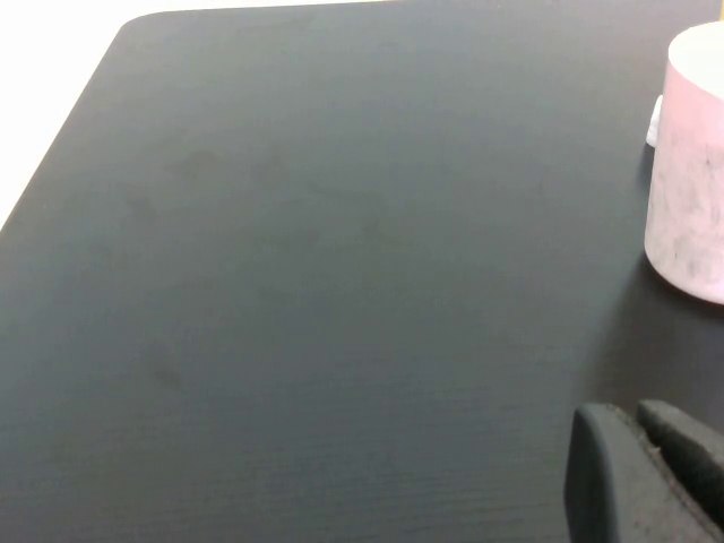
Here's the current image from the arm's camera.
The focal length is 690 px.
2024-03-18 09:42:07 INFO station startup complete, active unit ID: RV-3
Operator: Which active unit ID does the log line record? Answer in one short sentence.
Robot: The active unit ID is RV-3.
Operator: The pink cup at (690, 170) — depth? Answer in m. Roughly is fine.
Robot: 0.27 m
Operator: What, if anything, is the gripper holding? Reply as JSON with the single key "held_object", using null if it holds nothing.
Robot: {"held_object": null}
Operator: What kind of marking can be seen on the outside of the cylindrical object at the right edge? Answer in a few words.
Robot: Grey, marble-like smudges
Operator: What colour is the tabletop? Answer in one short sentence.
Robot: The tabletop is dark grey.
